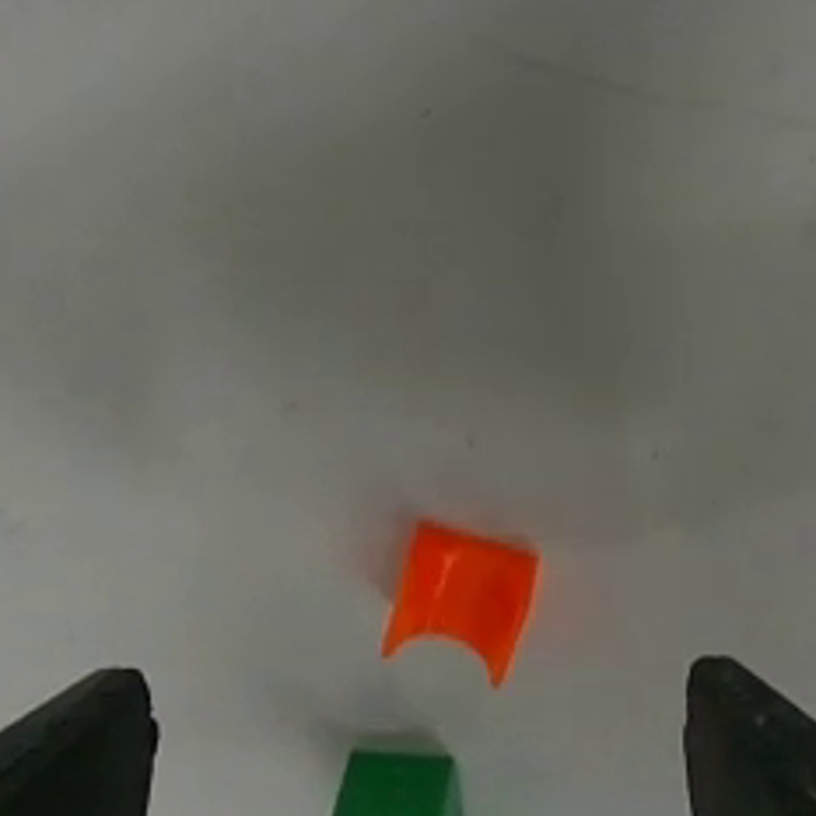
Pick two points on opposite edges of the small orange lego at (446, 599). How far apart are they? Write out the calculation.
Physical size ≈ 1.6 cm
Edge pixels: (401, 587), (526, 620)
Apparent size = √((526 − 401)² + (620 − 587)²) = 129 px
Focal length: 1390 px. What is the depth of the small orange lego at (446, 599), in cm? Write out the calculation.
Distance = focal length × physical size / apparent size = 1390 × 1.6 / 129 = 17.2 cm
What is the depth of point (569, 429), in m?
0.158
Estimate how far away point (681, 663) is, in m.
0.181
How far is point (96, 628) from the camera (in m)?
0.195
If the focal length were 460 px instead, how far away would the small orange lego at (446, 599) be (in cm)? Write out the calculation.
Distance = focal length × physical size / apparent size = 460 × 1.6 / 129 = 5.7 cm
